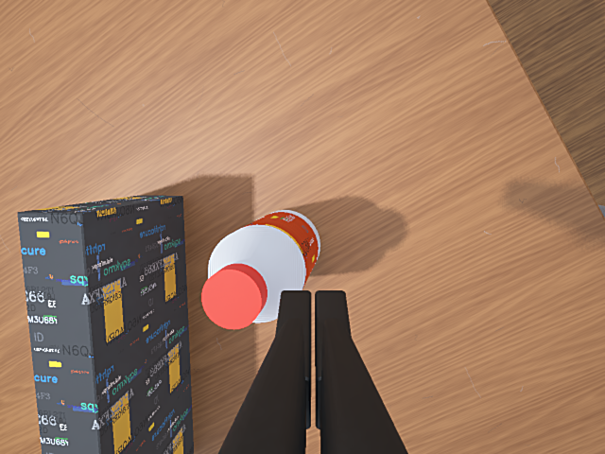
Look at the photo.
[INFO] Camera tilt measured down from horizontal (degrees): 78 deg
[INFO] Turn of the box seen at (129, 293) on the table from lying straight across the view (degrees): 90 deg
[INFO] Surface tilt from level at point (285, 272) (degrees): 61 deg
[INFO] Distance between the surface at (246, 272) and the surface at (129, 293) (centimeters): 11.0 centimetres
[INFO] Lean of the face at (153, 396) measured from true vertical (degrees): 0 deg
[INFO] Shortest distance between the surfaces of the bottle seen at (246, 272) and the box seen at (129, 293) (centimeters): 5.7 centimetres
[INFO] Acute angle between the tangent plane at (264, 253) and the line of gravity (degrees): 29 deg
